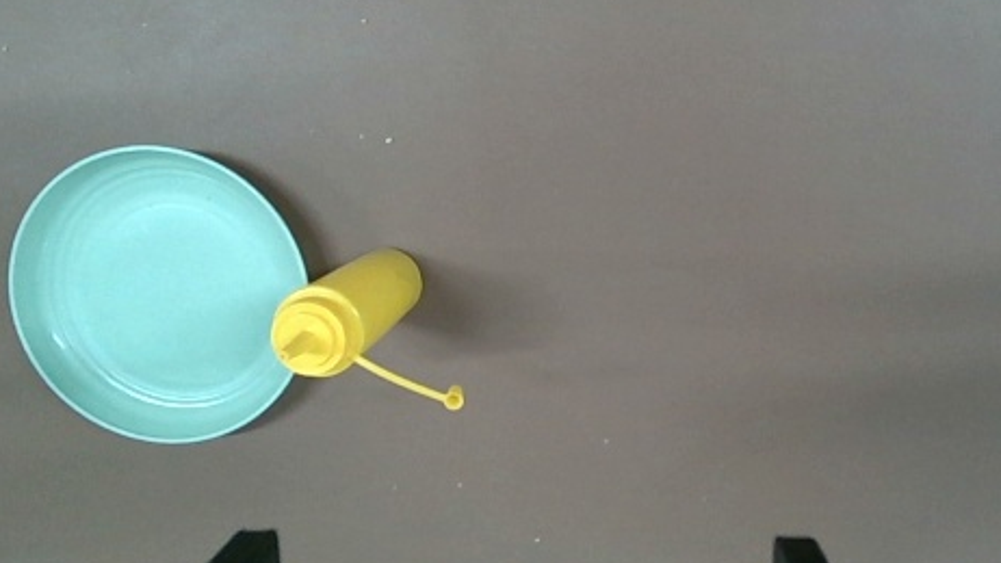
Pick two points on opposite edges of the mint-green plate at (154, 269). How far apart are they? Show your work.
Actual size ≈ 19.7 cm
Opposite edges: (129, 437), (179, 151)
Size in pixels = √((179 - 129)² + (437 - 151)²) = 290 px
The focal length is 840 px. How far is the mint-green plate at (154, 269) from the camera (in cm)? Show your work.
Distance = focal length · actual size / size in pixels = 840 · 19.7 / 290 = 57.1 cm
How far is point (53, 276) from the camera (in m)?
0.553
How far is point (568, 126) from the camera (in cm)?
54.0
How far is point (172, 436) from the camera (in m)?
0.560
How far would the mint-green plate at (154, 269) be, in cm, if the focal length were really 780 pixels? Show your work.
Distance = focal length · actual size / size in pixels = 780 · 19.7 / 290 = 53.0 cm
